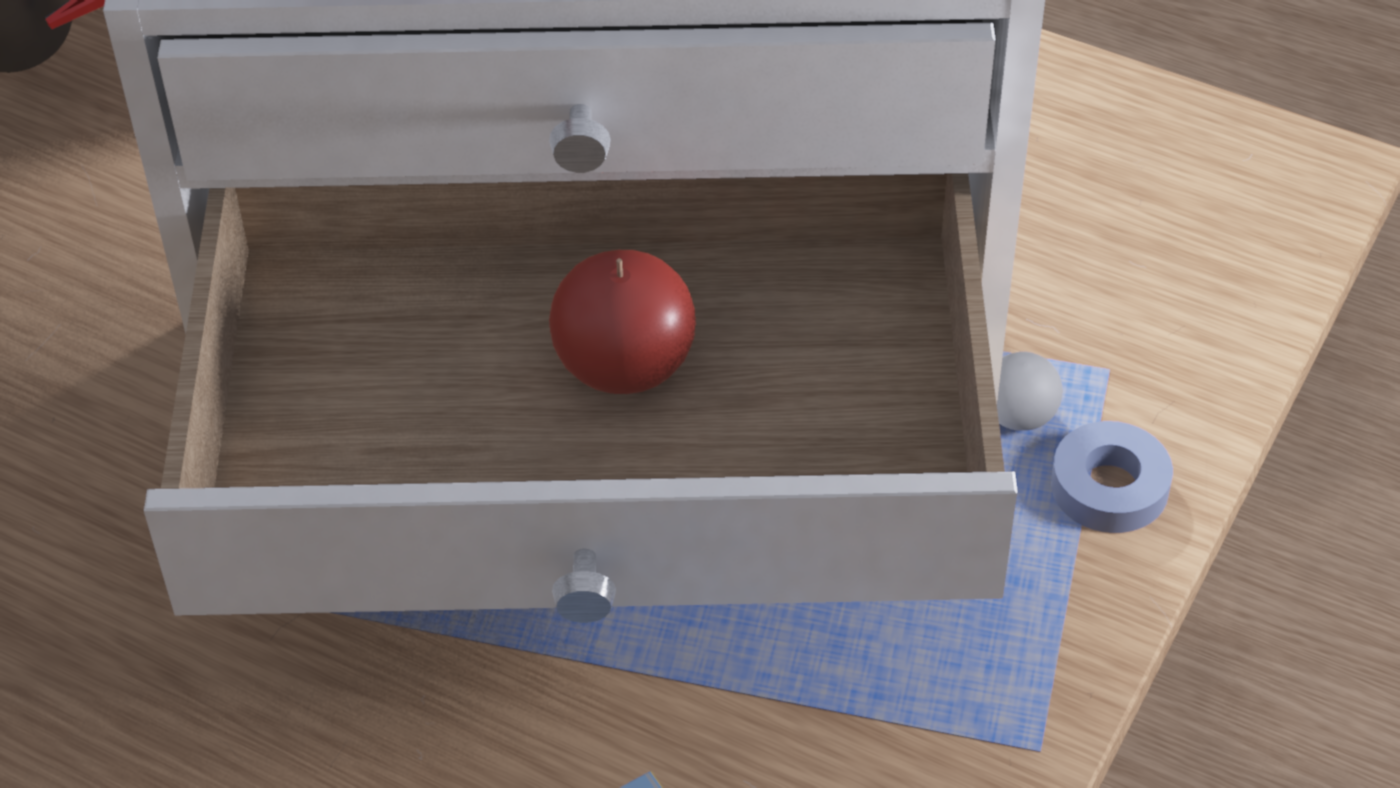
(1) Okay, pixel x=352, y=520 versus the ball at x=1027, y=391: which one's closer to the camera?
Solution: Pixel x=352, y=520
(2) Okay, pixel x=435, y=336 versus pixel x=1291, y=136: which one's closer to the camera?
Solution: Pixel x=435, y=336
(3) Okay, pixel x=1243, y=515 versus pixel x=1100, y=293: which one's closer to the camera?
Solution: Pixel x=1100, y=293
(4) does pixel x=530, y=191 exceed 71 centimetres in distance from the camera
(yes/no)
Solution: Yes
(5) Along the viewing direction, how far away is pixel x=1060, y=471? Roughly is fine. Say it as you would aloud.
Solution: One hundred forty-two centimetres
